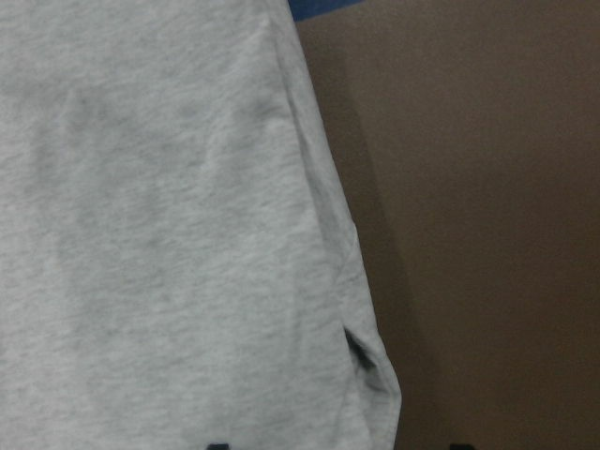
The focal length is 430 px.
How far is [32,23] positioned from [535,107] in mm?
209

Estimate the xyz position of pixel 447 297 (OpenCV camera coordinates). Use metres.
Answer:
(0.054, 0.028, 0.161)

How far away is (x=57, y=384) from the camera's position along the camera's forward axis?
0.177 m

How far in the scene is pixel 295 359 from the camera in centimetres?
16.1

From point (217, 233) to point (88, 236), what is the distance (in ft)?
0.184

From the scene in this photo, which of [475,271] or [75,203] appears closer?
[475,271]

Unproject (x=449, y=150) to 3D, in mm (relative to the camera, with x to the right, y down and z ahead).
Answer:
(56, -28, 164)

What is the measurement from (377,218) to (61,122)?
138 mm

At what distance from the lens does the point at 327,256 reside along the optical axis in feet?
0.524

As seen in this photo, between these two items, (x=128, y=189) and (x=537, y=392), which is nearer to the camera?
(x=537, y=392)

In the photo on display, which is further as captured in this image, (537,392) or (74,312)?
(74,312)

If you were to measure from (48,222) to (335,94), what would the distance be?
0.430ft

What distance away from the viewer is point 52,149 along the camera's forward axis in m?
0.183

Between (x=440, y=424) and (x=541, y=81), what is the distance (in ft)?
0.435

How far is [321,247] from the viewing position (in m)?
0.160

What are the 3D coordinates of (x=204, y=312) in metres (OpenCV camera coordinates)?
(-0.037, 0.035, 0.168)

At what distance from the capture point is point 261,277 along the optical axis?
164mm

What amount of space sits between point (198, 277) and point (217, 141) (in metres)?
0.054

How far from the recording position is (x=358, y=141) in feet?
0.551

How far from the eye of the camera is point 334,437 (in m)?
0.159

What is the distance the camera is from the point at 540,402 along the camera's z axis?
0.156 meters
